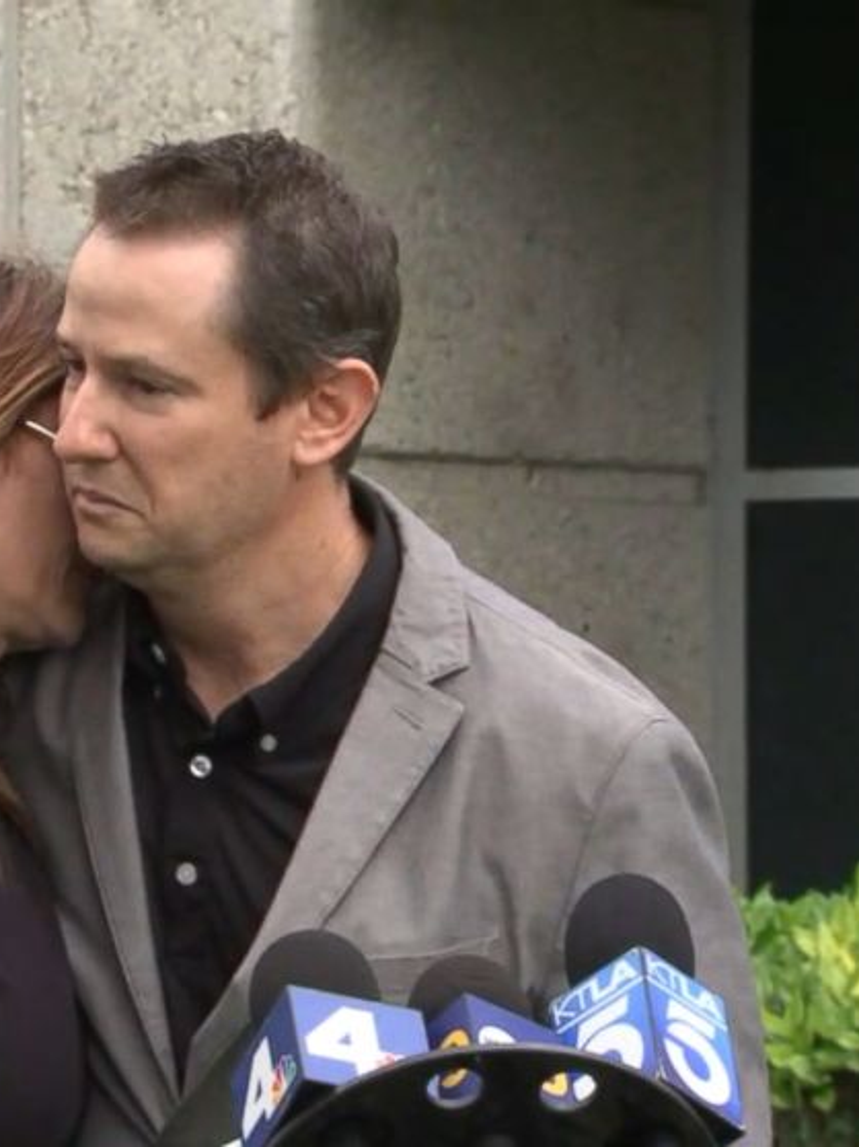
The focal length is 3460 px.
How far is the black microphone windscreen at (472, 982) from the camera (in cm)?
281.6
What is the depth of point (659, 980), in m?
2.71
